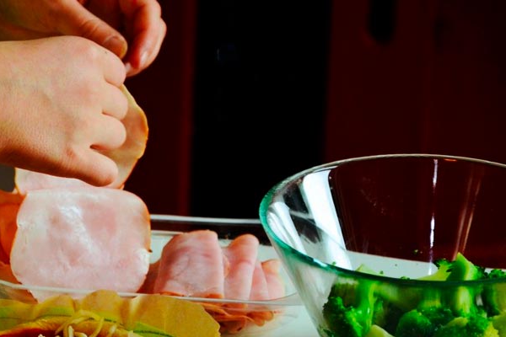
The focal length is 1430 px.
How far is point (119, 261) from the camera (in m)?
1.009
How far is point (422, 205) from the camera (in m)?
0.906
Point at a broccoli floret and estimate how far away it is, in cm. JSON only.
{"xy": [463, 292], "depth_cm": 77.0}
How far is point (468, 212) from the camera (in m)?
0.893
